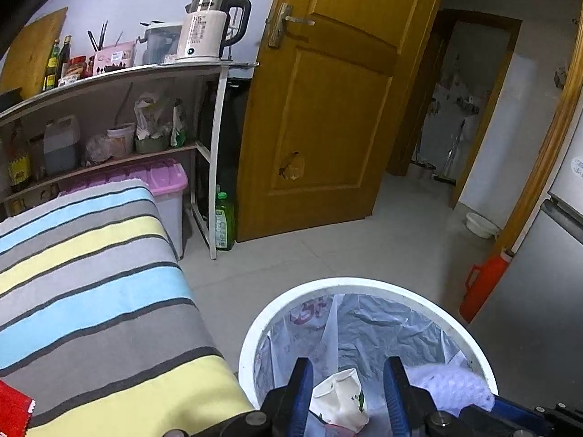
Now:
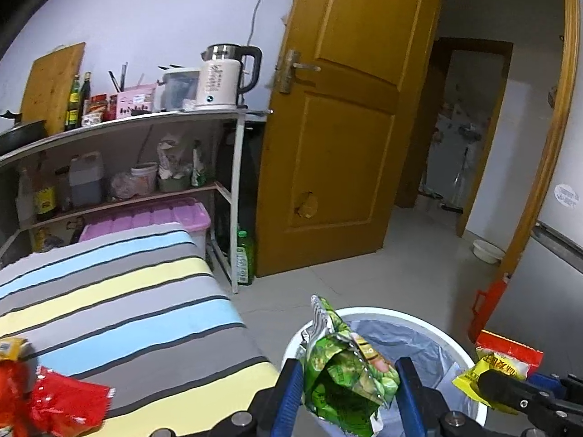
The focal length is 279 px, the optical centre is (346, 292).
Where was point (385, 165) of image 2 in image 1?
[379, 129]
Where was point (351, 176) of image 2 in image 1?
[342, 137]
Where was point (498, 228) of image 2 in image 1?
[494, 202]
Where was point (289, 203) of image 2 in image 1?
[274, 163]
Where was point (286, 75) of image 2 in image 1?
[277, 29]
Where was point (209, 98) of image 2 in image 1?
[190, 51]
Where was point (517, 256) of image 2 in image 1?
[518, 232]
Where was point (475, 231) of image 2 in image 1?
[468, 204]
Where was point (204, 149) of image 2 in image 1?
[185, 108]
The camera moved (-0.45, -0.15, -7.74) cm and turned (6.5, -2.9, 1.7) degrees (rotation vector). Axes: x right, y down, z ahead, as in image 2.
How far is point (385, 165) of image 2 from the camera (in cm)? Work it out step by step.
Same point in image 1: (379, 129)
Lens distortion: too large to triangulate
Estimated depth ≈ 133.1 cm
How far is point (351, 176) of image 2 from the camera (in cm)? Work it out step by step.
Same point in image 1: (342, 137)
Lens distortion: too large to triangulate
Estimated depth ≈ 123.6 cm
